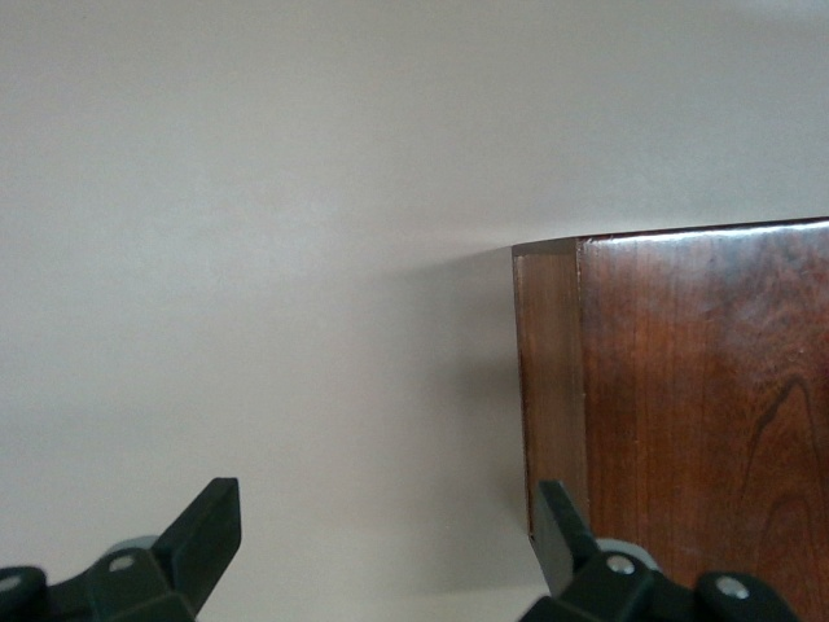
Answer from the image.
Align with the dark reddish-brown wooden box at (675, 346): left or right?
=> Right
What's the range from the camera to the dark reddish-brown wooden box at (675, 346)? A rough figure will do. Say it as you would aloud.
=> Thirty-six centimetres
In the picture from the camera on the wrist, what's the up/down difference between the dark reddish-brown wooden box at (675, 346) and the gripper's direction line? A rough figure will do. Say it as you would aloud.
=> Two centimetres up
